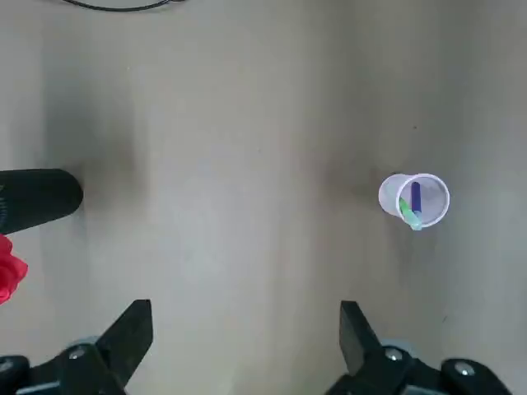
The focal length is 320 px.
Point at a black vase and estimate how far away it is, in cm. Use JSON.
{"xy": [37, 197], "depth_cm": 48.4}
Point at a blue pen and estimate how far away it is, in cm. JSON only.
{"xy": [416, 187], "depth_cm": 60.1}
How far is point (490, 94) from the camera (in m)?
0.60
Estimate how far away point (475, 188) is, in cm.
62.2
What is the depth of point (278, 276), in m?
0.64
